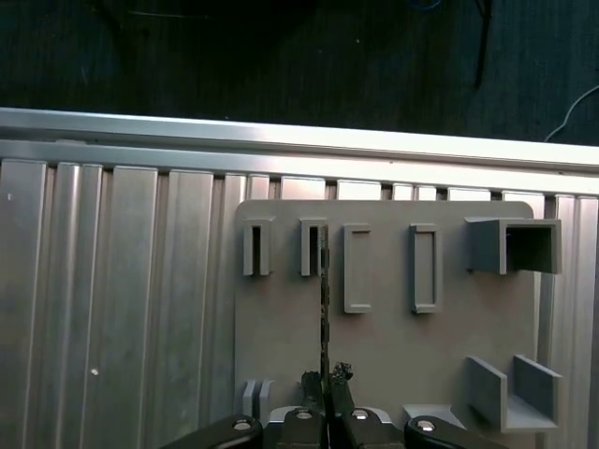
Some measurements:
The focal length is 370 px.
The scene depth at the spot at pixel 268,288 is 0.254 meters.
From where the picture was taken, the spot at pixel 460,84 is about 1.095 meters away.
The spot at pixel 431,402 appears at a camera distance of 0.254 meters.
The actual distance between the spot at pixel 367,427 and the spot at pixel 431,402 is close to 0.178 meters.
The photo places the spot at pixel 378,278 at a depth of 0.254 meters.
